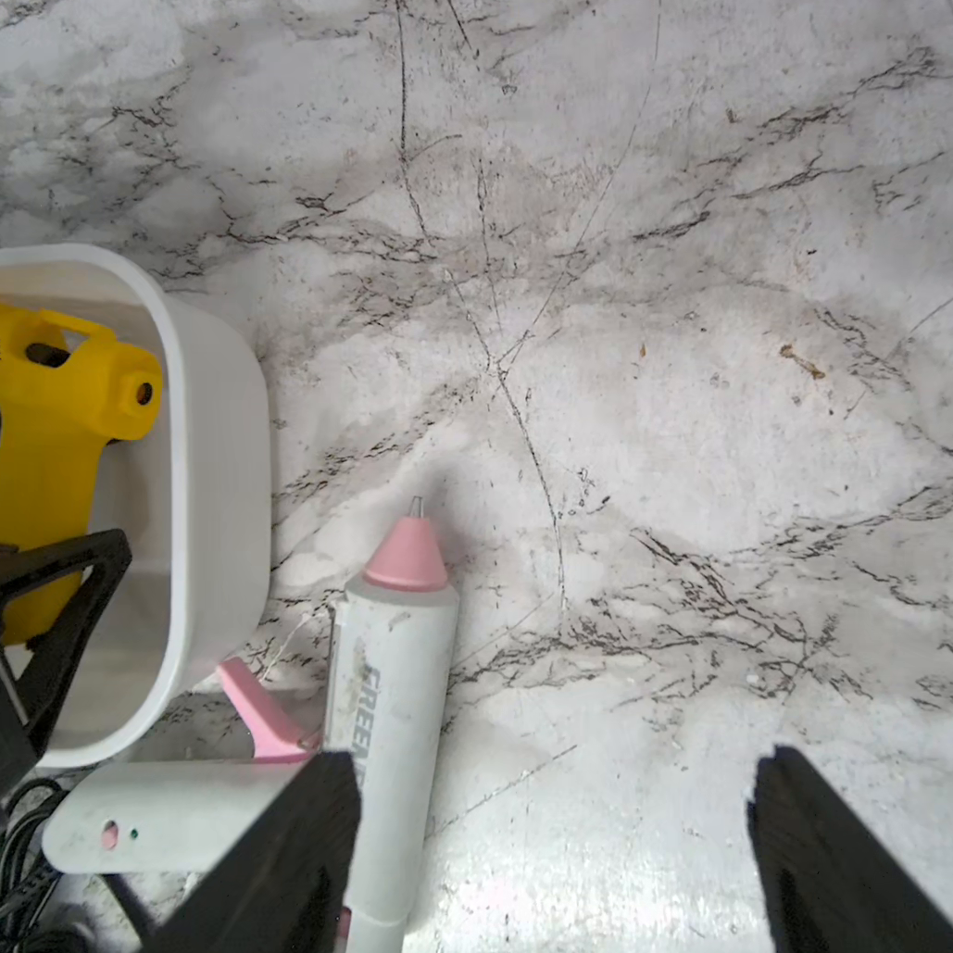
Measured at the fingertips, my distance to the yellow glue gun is 24.1 cm.
